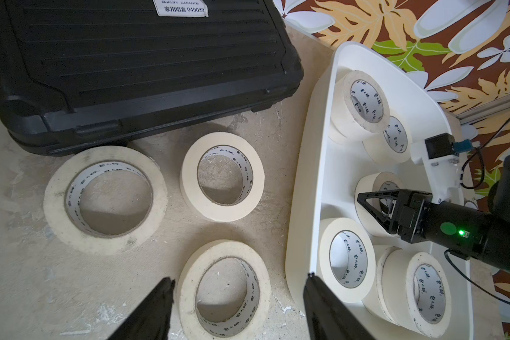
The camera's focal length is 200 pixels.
- How far should the hand move laterally to line up with the black case at (133, 70), in mm? No need to be exact.
- left by 118 mm
- Is the small green light at (460, 232) on the left or right of the gripper as seen in the photo?
- right
- How much further along its pointing direction must the tool tip go to reach the level of the small green light at (460, 232), in mm? No need to be exact.
- approx. 130 mm
